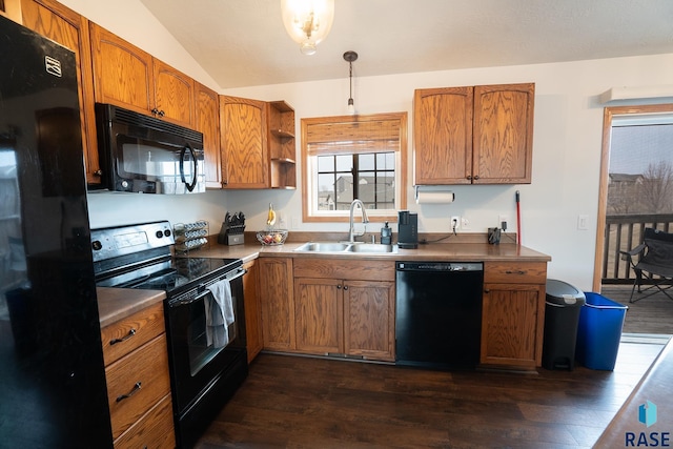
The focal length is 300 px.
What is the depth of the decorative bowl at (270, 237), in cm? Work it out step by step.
Opposite edges: (255, 236), (287, 236)
Physical span: about 29.1 cm
Span in pixels = 287 - 255 = 32 px
Distance from the camera = focal length * physical span / span in pixels = 300 * 29.1 / 32 = 272.8 cm
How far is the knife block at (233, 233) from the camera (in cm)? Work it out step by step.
Opposite edges: (218, 235), (244, 235)
Physical span: about 25.1 cm
Span in pixels = 244 - 218 = 26 px
Distance from the camera = focal length * physical span / span in pixels = 300 * 25.1 / 26 = 289.6 cm
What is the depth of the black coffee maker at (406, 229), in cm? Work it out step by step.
Opposite edges: (407, 210), (407, 248)
Physical span: about 31.6 cm
Span in pixels = 248 - 210 = 38 px
Distance from the camera = focal length * physical span / span in pixels = 300 * 31.6 / 38 = 249.5 cm
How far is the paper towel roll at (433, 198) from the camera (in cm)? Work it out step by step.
Opposite edges: (415, 197), (455, 197)
Physical span: about 34.0 cm
Span in pixels = 455 - 415 = 40 px
Distance from the camera = focal length * physical span / span in pixels = 300 * 34.0 / 40 = 255.0 cm
